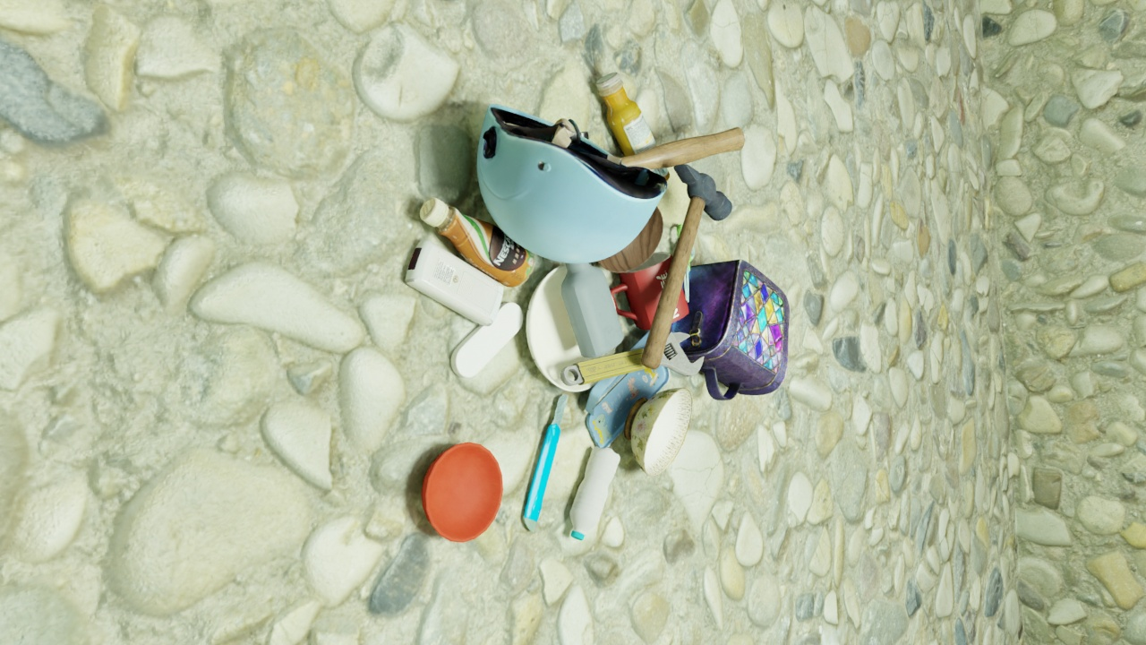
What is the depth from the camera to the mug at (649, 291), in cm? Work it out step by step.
Edges: (617, 312), (682, 283)
True span across the line of sight ≈ 11.1 cm
Span in pixels = √((682 − 617)² + (312 − 283)²) = 71 px
Focal length ≈ 820 px
Distance from the camera = focal length × true span / span in pixels = 820 × 11.1 / 71 = 128.2 cm
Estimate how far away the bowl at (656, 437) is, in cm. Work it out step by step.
Edges: (678, 388), (652, 475)
True span across the line of sight ≈ 14.1 cm
Span in pixels = √((678 − 652)² + (475 − 388)²) = 91 px
Distance from the camera = focal length × true span / span in pixels = 820 × 14.1 / 91 = 127.1 cm
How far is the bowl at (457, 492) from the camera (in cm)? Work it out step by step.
Edges: (462, 442), (462, 543)
True span across the line of sight ≈ 12.5 cm
Span in pixels = 543 − 442 = 101 px
Distance from the camera = focal length × true span / span in pixels = 820 × 12.5 / 101 = 101.5 cm
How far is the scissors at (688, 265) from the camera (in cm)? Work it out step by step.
Edges: (681, 225), (688, 301)
True span across the line of sight ≈ 12.6 cm
Span in pixels = √((688 − 681)² + (301 − 225)²) = 76 px
Distance from the camera = focal length × true span / span in pixels = 820 × 12.6 / 76 = 135.9 cm
